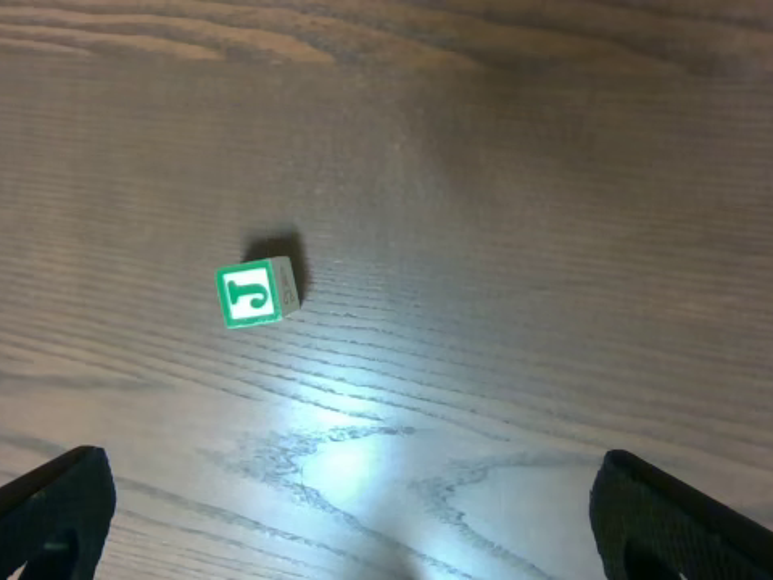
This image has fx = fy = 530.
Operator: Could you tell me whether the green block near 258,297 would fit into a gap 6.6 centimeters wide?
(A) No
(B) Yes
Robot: B
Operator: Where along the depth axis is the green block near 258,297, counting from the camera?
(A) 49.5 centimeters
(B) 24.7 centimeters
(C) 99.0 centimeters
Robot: B
